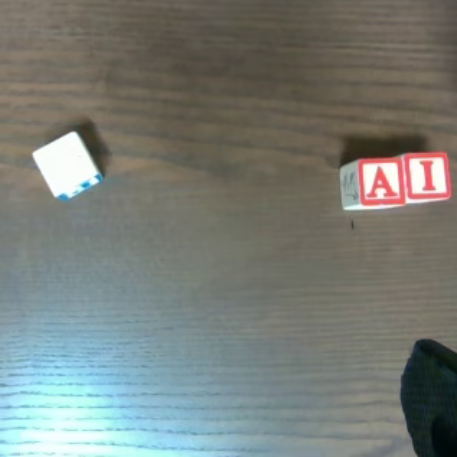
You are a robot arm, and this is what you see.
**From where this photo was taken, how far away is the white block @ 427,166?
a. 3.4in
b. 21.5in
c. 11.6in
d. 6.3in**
c

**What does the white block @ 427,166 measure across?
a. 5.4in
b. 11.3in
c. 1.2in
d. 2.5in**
c

